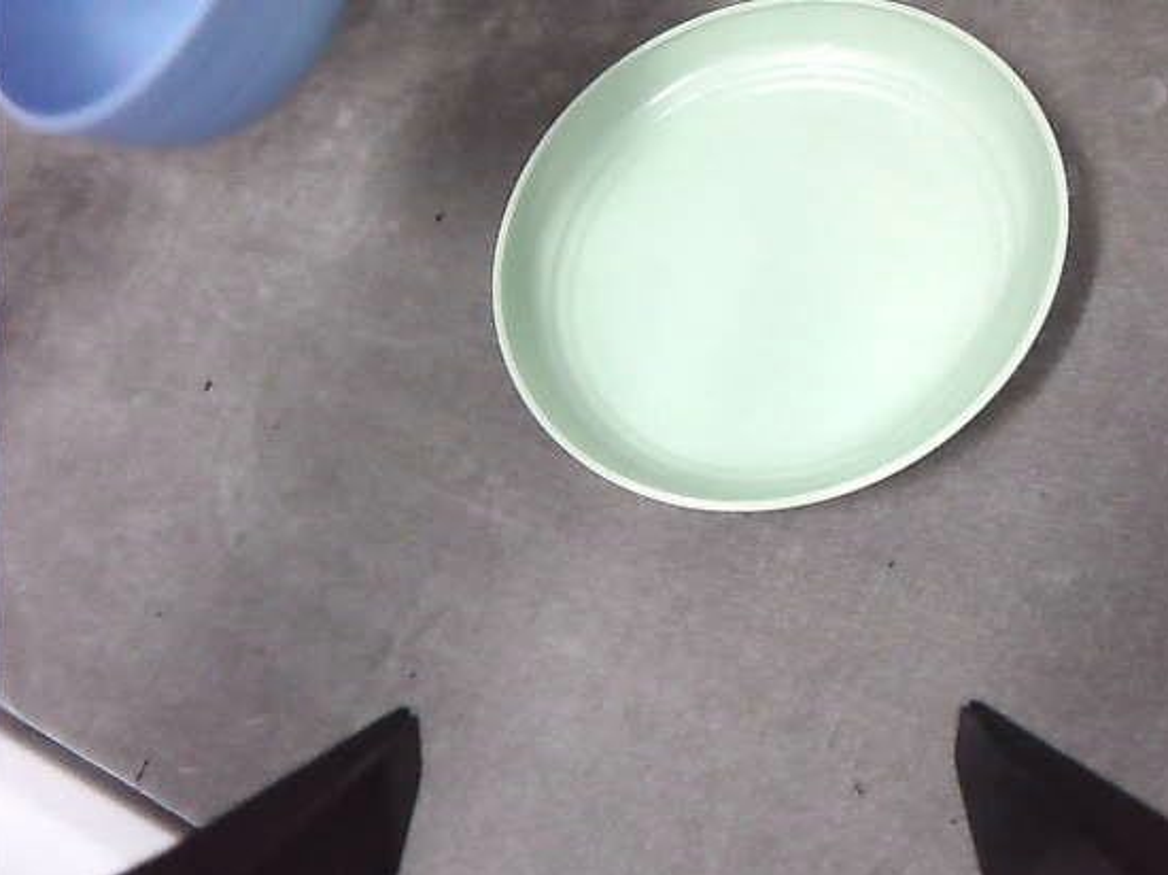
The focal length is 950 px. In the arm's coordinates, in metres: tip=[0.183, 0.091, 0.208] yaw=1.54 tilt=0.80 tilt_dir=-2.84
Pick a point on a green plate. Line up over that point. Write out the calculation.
Green plate: pixel (782, 245)
Going straight down, the gripper lands at: (880, 824)
Error right in the picture ~ -0.021 m
Error up in the picture ~ 0.207 m
Picture right, in the arm's axes = (cos(yaw), sin(yaw)) = (cos(1.54), sin(1.54)) = (0.031, 1.000)
Picture up, in the arm's axes = (-sin(yaw), cos(yaw)) = (-1.000, 0.031)
Move = error right * picture right + error up * picture up = -0.021 * (0.031, 1.000) + 0.207 * (-1.000, 0.031) = (-0.208, -0.015) m
Goal = tip + move = (0.183, 0.091) + (-0.208, -0.015) = (-0.025, 0.076) m
Distance to move = sqrt((-0.208)**2 + (-0.015)**2) = 0.209 m
Already lined up (within 0.02 m)? 0.209 >= 0.02, so no
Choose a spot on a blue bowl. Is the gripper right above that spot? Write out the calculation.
Blue bowl: pixel (107, 54)
Going straight down, the gripper lands at: (880, 824)
Error right in the picture ~ -0.227 m
Error up in the picture ~ 0.242 m
Picture right, in the arm's axes = (cos(yaw), sin(yaw)) = (cos(1.54), sin(1.54)) = (0.031, 1.000)
Picture up, in the arm's axes = (-sin(yaw), cos(yaw)) = (-1.000, 0.031)
Move = error right * picture right + error up * picture up = -0.227 * (0.031, 1.000) + 0.242 * (-1.000, 0.031) = (-0.249, -0.219) m
Goal = tip + move = (0.183, 0.091) + (-0.249, -0.219) = (-0.066, -0.128) m
Distance to move = sqrt((-0.249)**2 + (-0.219)**2) = 0.332 m
Lined up (within 0.02 m)? 0.332 >= 0.02, so no
